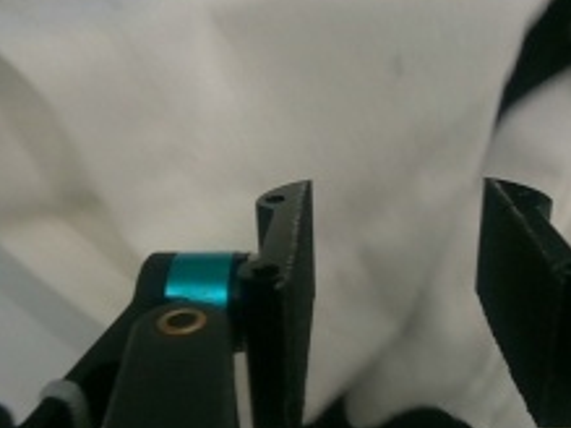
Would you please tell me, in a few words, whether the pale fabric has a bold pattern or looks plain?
Plain, with soft creases
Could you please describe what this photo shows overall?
Two dark gripper fingers are held open in front of pale, softly creased fabric. The left side of the gripper has a shiny coloured part and a metal-ringed hole. Some dark areas show at the edges of the fabric.
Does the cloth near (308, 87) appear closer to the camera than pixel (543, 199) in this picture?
nope
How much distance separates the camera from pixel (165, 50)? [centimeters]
19.0 cm
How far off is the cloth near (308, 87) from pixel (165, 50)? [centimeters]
4.9 cm
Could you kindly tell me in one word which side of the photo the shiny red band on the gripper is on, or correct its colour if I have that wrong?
Teal
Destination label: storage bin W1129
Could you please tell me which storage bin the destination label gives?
W1129
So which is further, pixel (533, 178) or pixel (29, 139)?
pixel (29, 139)
